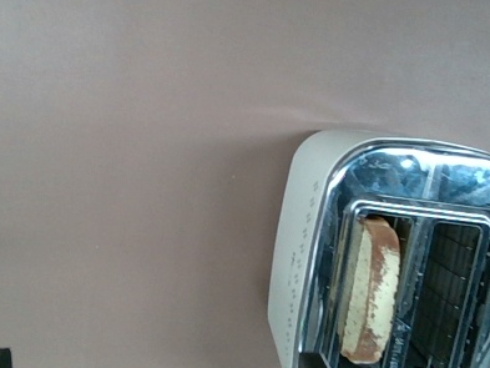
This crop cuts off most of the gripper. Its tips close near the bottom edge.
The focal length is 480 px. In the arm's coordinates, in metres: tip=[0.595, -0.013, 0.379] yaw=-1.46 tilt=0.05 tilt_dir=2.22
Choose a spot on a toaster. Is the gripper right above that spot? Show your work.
Toaster: at (304, 260)
Going straight down, the gripper lands at: (192, 192)
Error right in the picture ~ 0.093 m
Error up in the picture ~ -0.029 m
Picture right, in the arm's axes = (cos(yaw), sin(yaw)) = (cos(-1.46), sin(-1.46)) = (0.111, -0.994)
Picture up, in the arm's axes = (-sin(yaw), cos(yaw)) = (0.994, 0.111)
Move = error right * picture right + error up * picture up = 0.093 * (0.111, -0.994) + (-0.029) * (0.994, 0.111) = (-0.019, -0.096) m
New position = tip + move = (0.595, -0.013) + (-0.019, -0.096) = (0.576, -0.109) m
Distance to move = sqrt((-0.019)**2 + (-0.096)**2) = 0.098 m
Lined up (within 0.02 m)? 0.098 >= 0.02, so no
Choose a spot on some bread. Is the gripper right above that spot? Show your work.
Bread: at (370, 292)
Going straight down, the gripper lands at: (192, 192)
Error right in the picture ~ 0.126 m
Error up in the picture ~ -0.034 m
Picture right, in the arm's axes = (cos(yaw), sin(yaw)) = (cos(-1.46), sin(-1.46)) = (0.111, -0.994)
Picture up, in the arm's axes = (-sin(yaw), cos(yaw)) = (0.994, 0.111)
Move = error right * picture right + error up * picture up = 0.126 * (0.111, -0.994) + (-0.034) * (0.994, 0.111) = (-0.020, -0.129) m
New position = tip + move = (0.595, -0.013) + (-0.020, -0.129) = (0.575, -0.142) m
Distance to move = sqrt((-0.020)**2 + (-0.129)**2) = 0.131 m
Lined up (within 0.02 m)? 0.131 >= 0.02, so no
